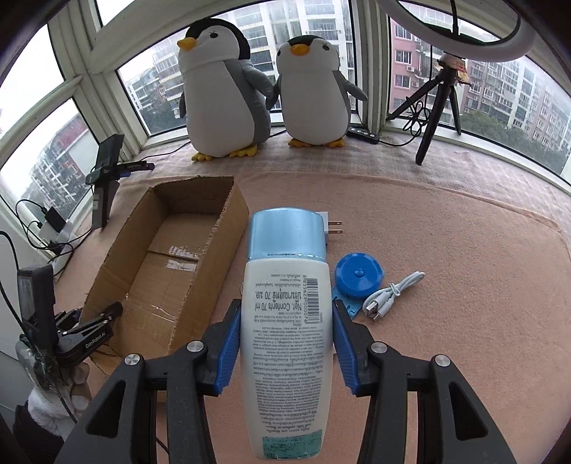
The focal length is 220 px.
camera to the cardboard box at (228,228) distance pls
Report lengths in cm. Number only. 23.6
Measure the straight-line distance from the blue round tape measure at (359,277) to the black tripod at (435,107). Report lengths in cm. Number only. 33.1
Estimate the true distance between the light blue cap at (287,235) and the cardboard box at (228,228). Report lengths in cm. Number only. 14.3
What depth would a depth sensor at the camera report for the light blue cap at (287,235)? Report lengths in cm. Number only. 10.9
Is the black tripod at (435,107) farther from the camera than the blue round tape measure at (359,277)? Return a boolean. True
How far from point (354,94) is point (326,83)? Report lengths in cm. Number only. 5.9
Which is nearer to the camera, would you say: point (326,83) or point (120,236)? point (120,236)
What depth does the camera see point (142,280) at? Report lengths in cm. Number only. 26.3
